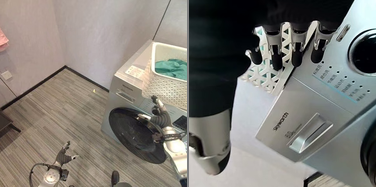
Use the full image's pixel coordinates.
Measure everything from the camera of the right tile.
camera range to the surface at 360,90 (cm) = 19
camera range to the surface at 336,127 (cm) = 23
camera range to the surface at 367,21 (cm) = 15
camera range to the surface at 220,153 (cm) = 8
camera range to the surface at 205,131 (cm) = 7
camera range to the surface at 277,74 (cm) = 21
